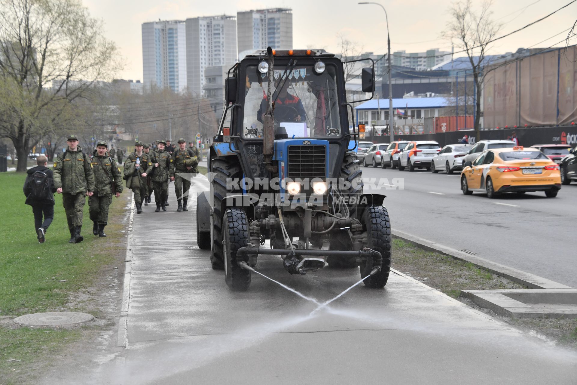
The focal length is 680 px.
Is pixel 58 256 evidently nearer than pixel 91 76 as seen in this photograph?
Yes

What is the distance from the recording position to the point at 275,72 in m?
8.45

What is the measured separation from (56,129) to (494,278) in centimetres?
4238

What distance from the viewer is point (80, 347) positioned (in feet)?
18.6

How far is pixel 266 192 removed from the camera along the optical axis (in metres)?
8.01

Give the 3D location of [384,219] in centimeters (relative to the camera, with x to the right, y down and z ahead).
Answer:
(107, 30, 751)

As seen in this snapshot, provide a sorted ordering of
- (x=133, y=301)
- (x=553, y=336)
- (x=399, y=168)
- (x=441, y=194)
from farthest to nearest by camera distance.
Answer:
1. (x=399, y=168)
2. (x=441, y=194)
3. (x=133, y=301)
4. (x=553, y=336)

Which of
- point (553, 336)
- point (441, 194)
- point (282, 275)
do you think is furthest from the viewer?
point (441, 194)

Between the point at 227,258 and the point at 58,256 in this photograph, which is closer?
the point at 227,258

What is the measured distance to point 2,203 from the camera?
22.6 m

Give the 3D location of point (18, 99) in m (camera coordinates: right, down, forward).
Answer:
(-16.93, -5.82, 42.41)

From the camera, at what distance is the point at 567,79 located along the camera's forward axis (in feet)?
116

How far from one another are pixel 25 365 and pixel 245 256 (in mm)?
2780

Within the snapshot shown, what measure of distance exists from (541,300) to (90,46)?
43.5 meters

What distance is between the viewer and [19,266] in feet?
32.5

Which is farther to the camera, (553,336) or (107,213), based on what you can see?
(107,213)

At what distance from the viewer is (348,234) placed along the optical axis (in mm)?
8000

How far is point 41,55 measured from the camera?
45.7 meters

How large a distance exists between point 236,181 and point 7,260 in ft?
14.3

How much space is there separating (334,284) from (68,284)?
3.30m

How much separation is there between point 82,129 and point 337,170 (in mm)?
42909

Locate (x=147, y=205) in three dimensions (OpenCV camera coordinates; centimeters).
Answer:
(-420, 40, 2012)

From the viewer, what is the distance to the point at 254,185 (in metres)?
8.19
